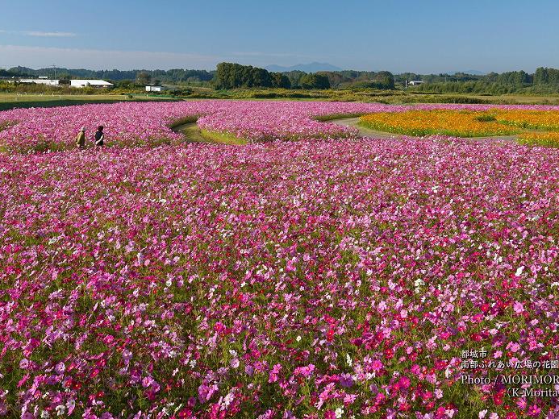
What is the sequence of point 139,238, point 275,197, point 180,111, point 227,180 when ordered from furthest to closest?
point 180,111
point 227,180
point 275,197
point 139,238

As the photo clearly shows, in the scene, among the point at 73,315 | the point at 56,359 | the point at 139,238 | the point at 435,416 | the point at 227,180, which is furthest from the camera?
the point at 227,180

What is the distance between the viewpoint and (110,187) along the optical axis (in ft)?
39.6

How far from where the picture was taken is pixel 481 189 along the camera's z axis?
10.6 m

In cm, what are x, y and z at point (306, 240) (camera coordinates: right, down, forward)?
(53, 60, 801)

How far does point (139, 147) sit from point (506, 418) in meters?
18.4

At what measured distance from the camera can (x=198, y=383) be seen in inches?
178

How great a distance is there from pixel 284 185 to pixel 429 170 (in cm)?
472

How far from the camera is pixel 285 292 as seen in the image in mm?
6293

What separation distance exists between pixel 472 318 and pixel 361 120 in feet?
95.6

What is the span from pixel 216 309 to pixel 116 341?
4.71 ft

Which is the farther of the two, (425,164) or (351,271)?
(425,164)

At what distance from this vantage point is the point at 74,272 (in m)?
6.74

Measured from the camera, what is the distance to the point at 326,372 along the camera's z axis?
462 centimetres

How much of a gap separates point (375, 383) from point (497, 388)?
1179 millimetres

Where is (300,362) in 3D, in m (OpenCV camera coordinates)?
(0.24, 1.77, 4.75)

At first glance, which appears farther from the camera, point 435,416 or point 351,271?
point 351,271

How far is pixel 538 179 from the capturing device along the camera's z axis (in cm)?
1173

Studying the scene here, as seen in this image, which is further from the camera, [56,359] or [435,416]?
[56,359]

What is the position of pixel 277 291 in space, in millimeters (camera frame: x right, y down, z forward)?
(-36, 1227, 6192)

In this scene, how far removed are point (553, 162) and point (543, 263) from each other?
10.1m

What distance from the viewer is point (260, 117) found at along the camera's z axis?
106ft

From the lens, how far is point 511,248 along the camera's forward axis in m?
7.18
